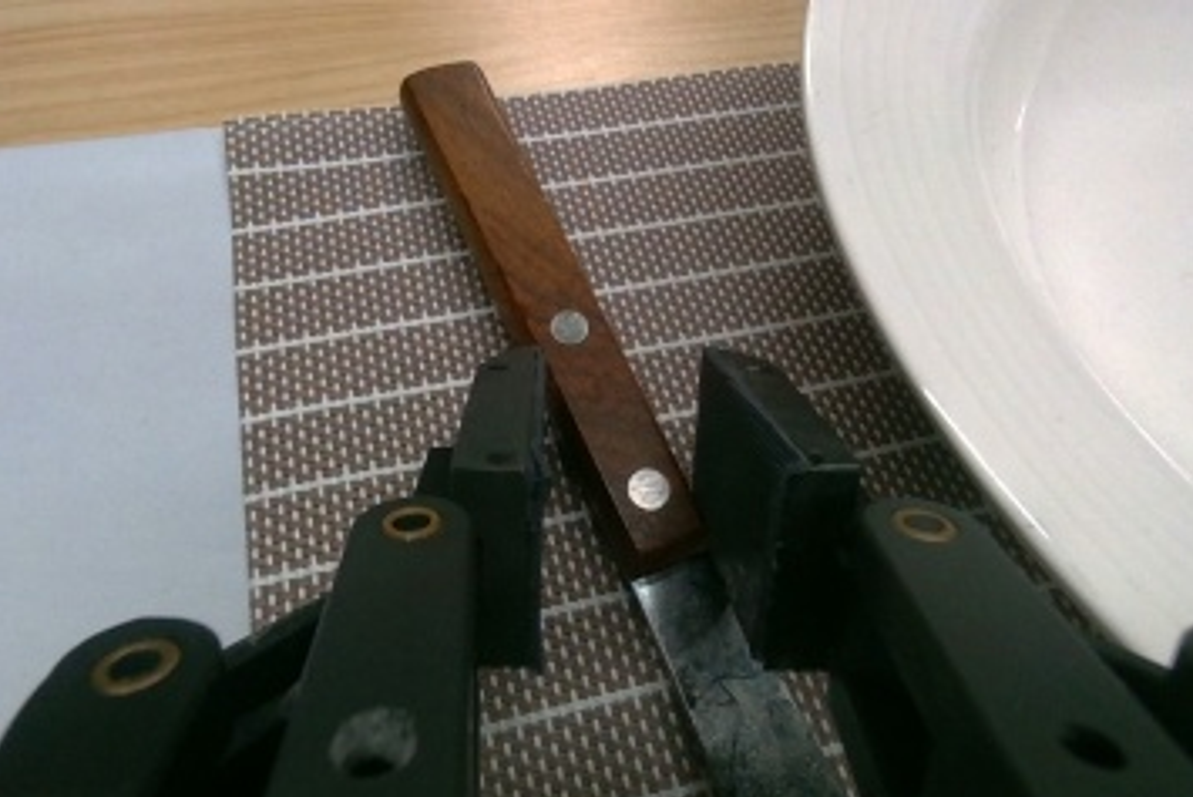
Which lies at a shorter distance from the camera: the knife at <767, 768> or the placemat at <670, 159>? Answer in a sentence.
I'd say the knife.
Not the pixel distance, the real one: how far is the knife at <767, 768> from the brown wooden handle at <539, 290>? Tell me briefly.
Approximately 7 cm.
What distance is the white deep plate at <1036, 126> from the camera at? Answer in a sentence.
The depth is 13 cm.
